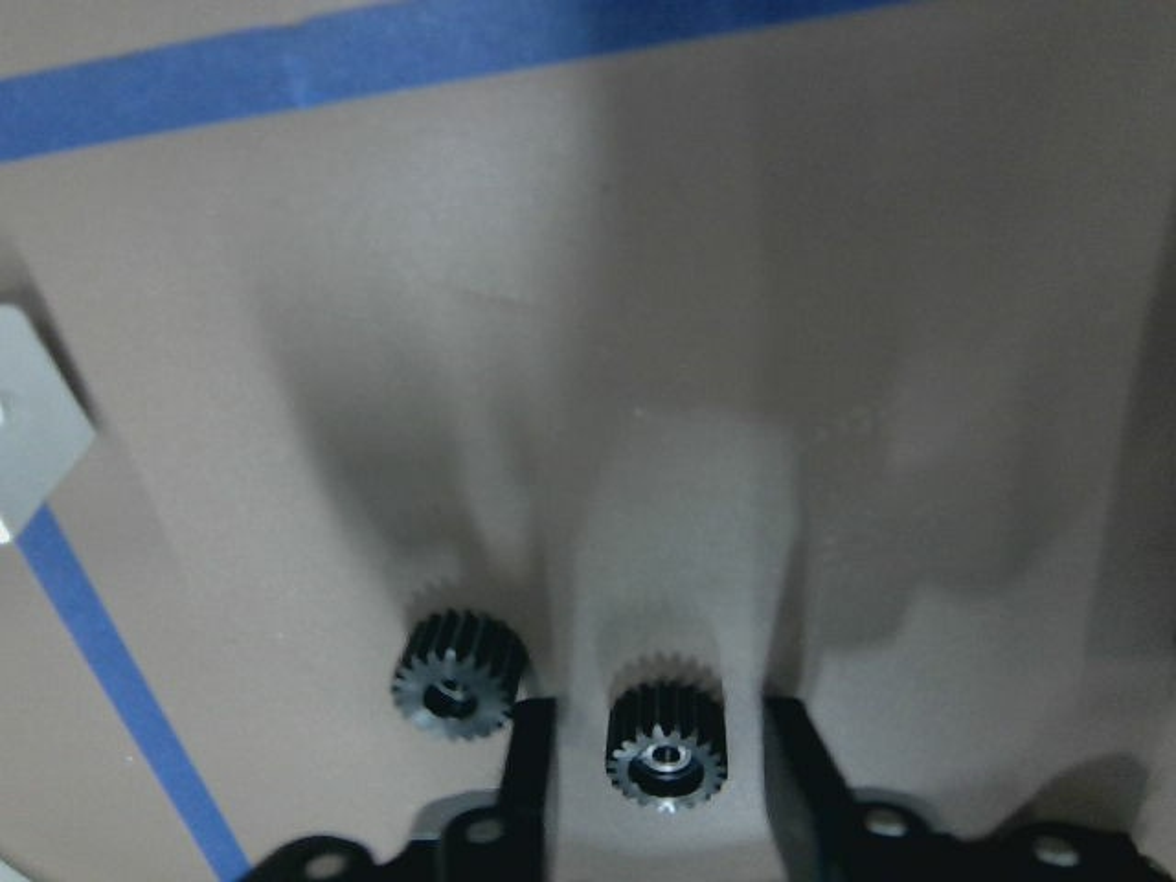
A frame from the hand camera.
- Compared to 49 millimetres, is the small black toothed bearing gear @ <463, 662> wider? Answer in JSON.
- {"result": false}
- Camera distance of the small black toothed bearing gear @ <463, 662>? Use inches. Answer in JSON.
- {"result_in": 5.6}
